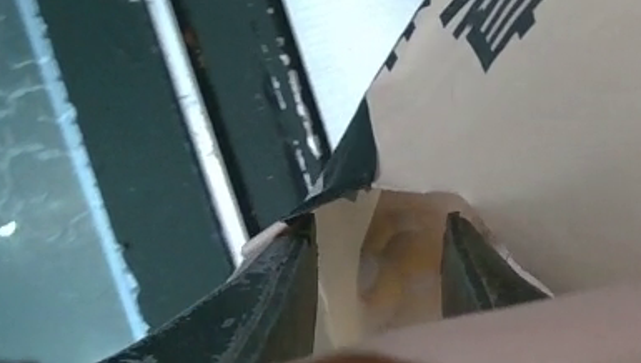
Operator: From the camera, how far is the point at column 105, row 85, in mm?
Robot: 350
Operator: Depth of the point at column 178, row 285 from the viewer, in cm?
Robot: 35.5
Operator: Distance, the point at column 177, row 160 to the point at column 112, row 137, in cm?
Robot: 3.7
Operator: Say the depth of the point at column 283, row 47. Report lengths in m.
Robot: 0.312
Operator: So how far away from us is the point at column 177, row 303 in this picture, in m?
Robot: 0.358
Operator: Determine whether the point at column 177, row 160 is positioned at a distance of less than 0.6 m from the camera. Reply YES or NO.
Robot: YES
